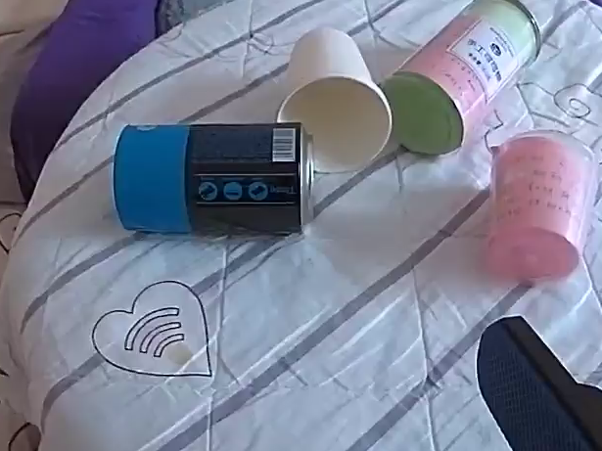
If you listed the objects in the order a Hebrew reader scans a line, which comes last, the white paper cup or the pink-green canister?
the white paper cup
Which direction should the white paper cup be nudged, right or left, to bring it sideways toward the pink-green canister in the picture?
right
